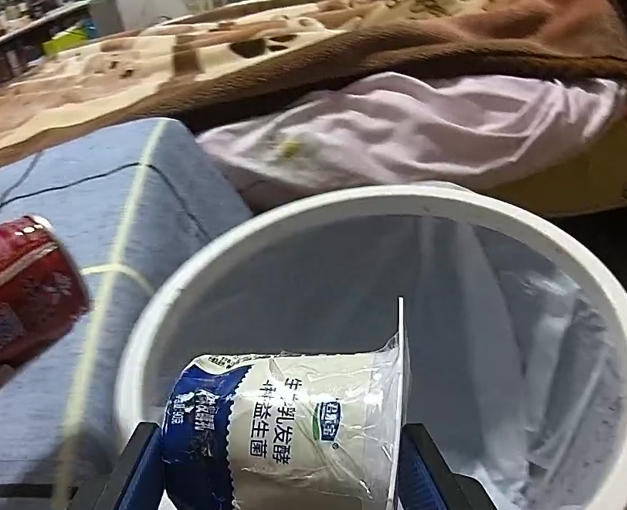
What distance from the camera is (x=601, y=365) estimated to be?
19.6 cm

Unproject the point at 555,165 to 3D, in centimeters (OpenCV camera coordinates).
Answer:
(35.8, -14.0, 63.3)

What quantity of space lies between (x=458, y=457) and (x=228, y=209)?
36.2cm

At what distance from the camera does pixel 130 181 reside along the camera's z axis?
1.236ft

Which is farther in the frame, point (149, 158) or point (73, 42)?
point (73, 42)

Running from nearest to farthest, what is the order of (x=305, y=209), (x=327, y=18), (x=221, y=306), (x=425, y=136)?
(x=221, y=306)
(x=305, y=209)
(x=425, y=136)
(x=327, y=18)

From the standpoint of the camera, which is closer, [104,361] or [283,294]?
[104,361]

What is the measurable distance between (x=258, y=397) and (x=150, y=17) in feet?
9.589

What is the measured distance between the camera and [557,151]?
0.589 m

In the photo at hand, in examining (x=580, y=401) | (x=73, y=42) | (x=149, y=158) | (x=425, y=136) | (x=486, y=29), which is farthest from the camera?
(x=73, y=42)

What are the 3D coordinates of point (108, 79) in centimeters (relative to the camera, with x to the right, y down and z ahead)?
(-47.0, -42.9, 99.8)

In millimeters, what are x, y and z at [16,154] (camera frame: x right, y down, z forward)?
(-499, -189, 689)

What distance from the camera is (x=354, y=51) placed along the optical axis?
2.046ft

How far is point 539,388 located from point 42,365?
0.939ft

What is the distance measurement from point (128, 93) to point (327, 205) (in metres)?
0.716

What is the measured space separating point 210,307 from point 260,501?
0.168 m

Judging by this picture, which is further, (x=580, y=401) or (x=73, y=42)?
(x=73, y=42)

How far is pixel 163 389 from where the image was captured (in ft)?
0.685

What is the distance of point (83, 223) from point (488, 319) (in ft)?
0.978

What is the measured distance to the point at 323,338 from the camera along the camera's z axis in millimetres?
305

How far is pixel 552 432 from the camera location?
0.242 meters

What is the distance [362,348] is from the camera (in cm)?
31.2

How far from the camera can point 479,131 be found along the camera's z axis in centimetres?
58.0
